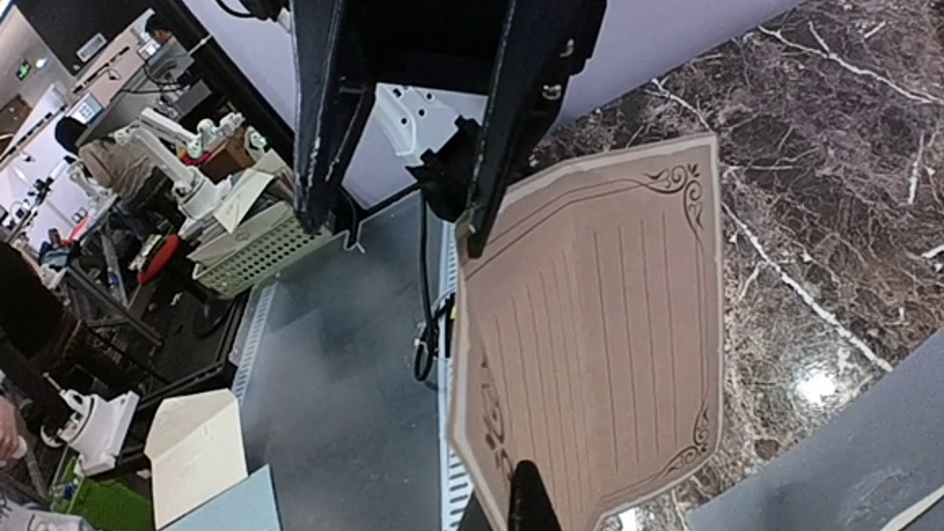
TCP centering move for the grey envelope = Right 16.8 cm and down 20.8 cm.
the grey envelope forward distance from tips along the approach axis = 9.5 cm.
